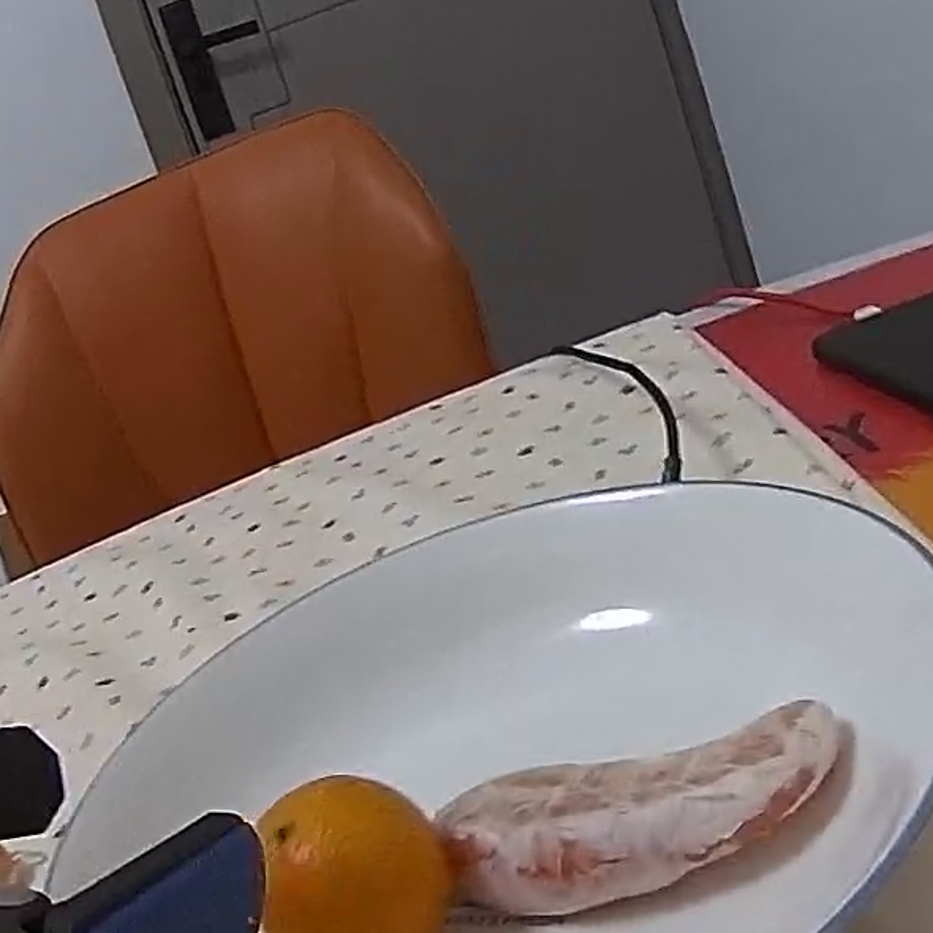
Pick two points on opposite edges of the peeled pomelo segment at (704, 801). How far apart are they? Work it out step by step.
True size ≈ 8.0 cm
Endpoints: (454, 865), (839, 768)
Size in the image = √((839 - 454)² + (865 - 768)²) = 397 px
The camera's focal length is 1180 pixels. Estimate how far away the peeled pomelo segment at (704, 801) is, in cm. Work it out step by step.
Depth = focal length × true size / size in the image = 1180 × 8.0 / 397 = 23.8 cm
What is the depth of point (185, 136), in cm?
172.8
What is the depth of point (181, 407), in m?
1.04
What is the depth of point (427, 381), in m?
0.98
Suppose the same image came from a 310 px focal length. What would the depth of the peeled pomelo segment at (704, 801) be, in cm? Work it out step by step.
Depth = focal length × true size / size in the image = 310 × 8.0 / 397 = 6.2 cm
